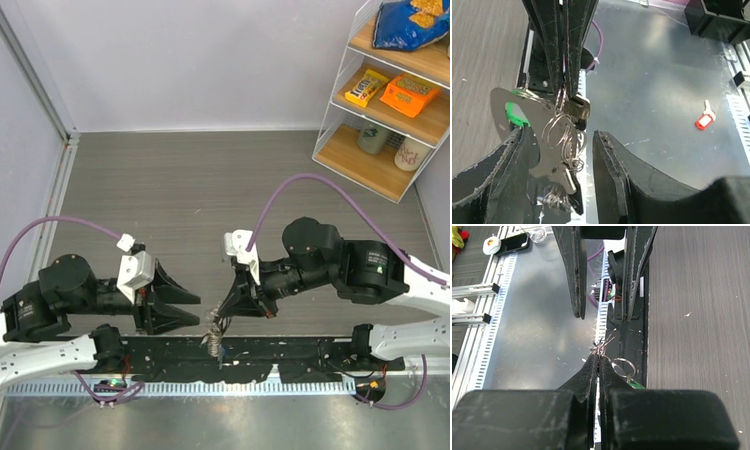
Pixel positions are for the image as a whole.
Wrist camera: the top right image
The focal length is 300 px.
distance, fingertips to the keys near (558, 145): 2.9 centimeters
